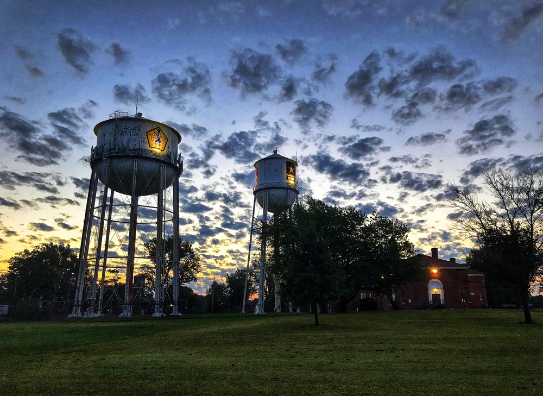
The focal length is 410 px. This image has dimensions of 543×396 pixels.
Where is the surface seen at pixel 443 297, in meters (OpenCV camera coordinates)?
(27.59, 15.90, 65.12)

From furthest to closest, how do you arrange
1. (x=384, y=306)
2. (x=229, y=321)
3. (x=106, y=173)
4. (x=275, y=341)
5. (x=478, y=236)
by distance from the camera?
(x=384, y=306) > (x=106, y=173) > (x=229, y=321) > (x=478, y=236) > (x=275, y=341)

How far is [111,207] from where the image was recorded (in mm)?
38656

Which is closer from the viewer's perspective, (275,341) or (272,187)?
(275,341)

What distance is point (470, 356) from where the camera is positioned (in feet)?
36.0

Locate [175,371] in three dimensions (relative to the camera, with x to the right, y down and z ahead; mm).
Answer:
(-2166, 3927, 9195)

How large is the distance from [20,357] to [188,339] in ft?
21.2

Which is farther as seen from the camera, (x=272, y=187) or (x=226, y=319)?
(x=272, y=187)

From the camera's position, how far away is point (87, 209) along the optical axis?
129 feet

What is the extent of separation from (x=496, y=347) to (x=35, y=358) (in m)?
14.2

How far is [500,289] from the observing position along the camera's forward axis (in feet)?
235

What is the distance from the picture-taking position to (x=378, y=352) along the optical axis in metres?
12.0

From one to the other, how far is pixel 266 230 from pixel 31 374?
3936 centimetres

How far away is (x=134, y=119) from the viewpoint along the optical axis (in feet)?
128

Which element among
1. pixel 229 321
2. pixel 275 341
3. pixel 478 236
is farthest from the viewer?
pixel 229 321

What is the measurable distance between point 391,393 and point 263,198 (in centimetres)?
4821

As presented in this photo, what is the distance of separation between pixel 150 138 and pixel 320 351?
3135cm

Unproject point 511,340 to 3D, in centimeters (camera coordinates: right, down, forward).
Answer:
(871, 517, 1478)

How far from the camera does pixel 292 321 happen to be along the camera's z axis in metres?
27.2

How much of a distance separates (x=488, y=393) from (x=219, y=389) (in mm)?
4639

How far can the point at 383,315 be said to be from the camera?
33.6m

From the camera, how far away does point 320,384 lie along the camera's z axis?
7.62m

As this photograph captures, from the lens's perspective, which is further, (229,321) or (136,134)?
(136,134)
